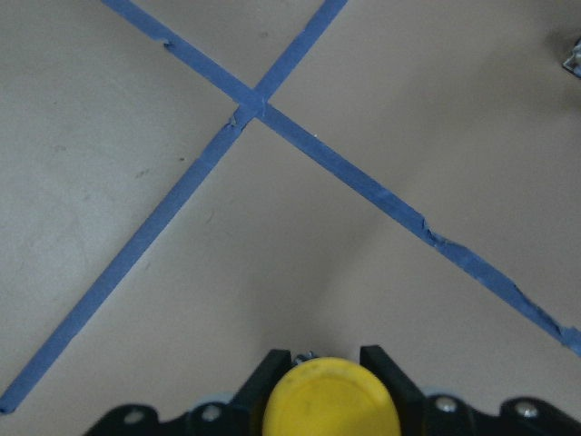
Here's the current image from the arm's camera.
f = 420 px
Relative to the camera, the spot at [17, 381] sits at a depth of 0.21 meters.
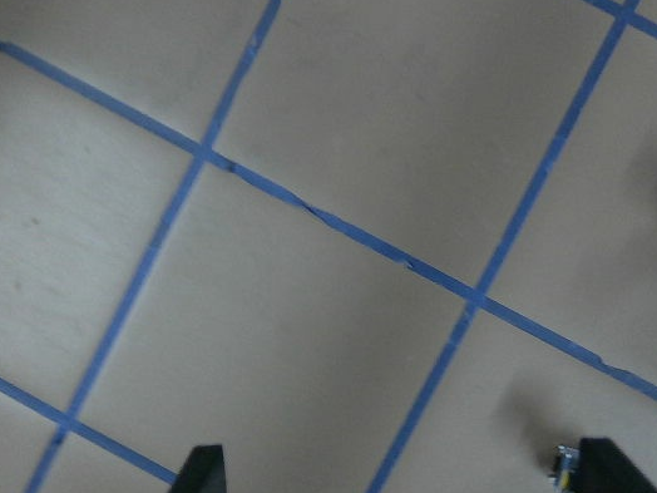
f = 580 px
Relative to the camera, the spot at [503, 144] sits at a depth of 0.44 meters.
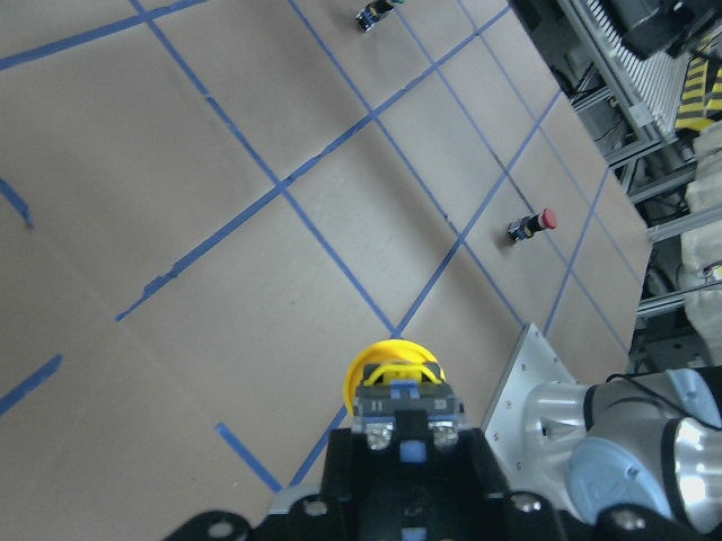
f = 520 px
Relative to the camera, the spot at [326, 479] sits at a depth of 0.13 meters.
